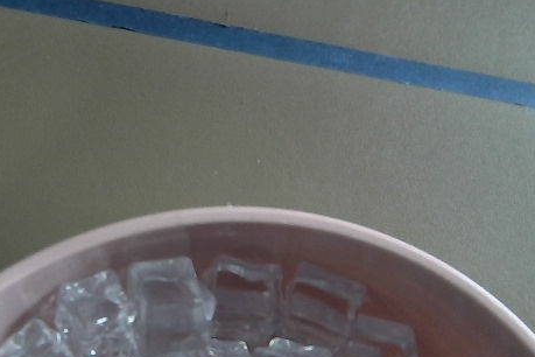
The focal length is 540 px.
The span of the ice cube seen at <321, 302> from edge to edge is 0.9 inches.
